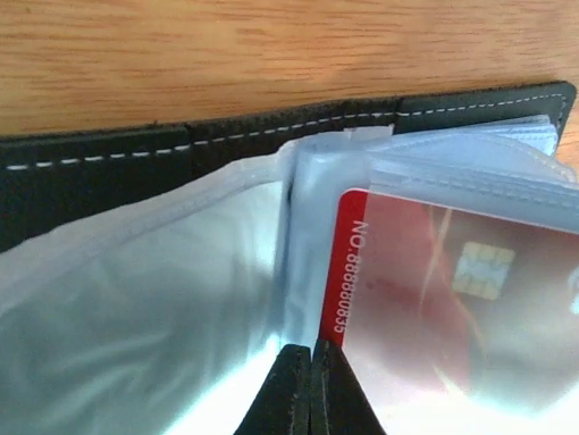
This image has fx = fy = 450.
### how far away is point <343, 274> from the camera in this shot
around 9 cm

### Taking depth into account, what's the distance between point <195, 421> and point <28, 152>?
around 7 cm

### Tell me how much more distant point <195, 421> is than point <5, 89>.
around 4 cm

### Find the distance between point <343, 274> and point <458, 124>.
around 4 cm

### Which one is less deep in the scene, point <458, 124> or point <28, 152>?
point <28, 152>

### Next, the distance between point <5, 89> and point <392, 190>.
around 6 cm

